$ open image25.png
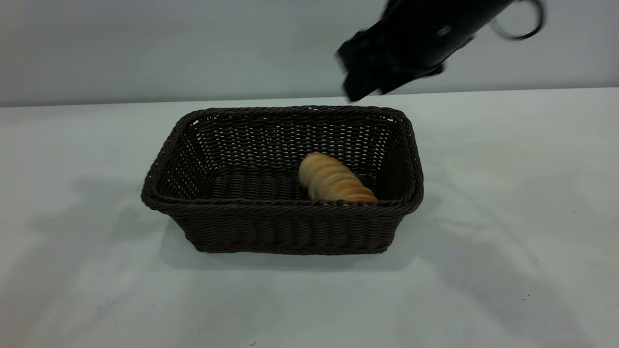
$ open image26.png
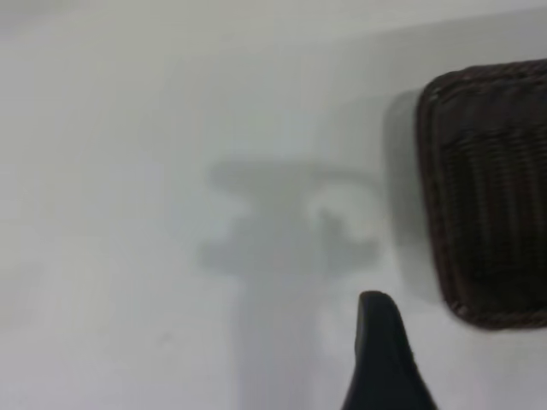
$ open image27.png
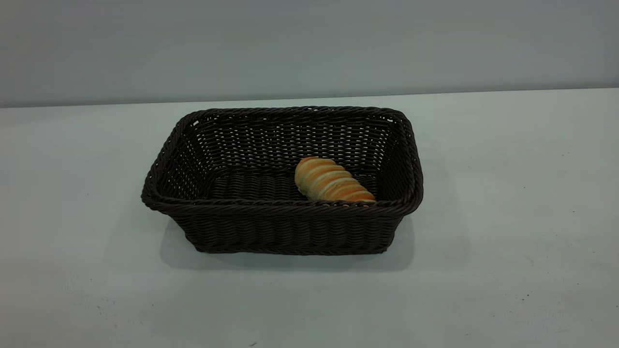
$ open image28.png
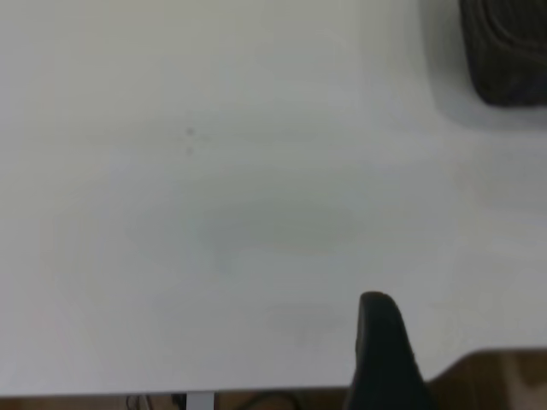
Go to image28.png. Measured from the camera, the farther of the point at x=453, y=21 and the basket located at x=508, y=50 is the point at x=453, y=21.
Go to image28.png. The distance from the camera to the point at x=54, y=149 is 49.0 centimetres.
